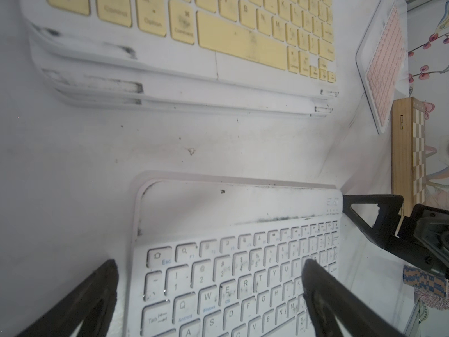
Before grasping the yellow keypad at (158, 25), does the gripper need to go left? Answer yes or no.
yes
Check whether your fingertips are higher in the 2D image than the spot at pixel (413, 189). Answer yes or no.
no
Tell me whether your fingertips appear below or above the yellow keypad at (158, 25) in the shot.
below
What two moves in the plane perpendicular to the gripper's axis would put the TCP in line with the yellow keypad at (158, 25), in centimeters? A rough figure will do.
left: 3, up: 10
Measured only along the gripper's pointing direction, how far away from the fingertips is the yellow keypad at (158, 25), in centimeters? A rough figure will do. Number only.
5
